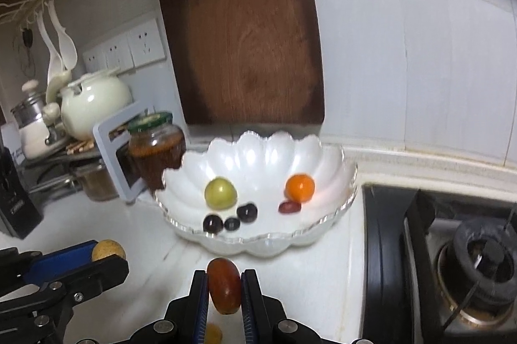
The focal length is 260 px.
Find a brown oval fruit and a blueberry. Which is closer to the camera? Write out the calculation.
Brown oval fruit: pixel (224, 277), depth ~ 11.4 cm
Blueberry: pixel (247, 213), depth ~ 34.3 cm
Comparison: 11.4 < 34.3
Answer: brown oval fruit
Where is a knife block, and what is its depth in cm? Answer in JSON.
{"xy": [12, 209], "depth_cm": 43.2}
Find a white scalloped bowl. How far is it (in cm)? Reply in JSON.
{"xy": [258, 164], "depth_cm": 45.6}
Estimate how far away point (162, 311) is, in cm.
26.8
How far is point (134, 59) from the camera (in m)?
0.46
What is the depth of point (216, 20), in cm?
34.0
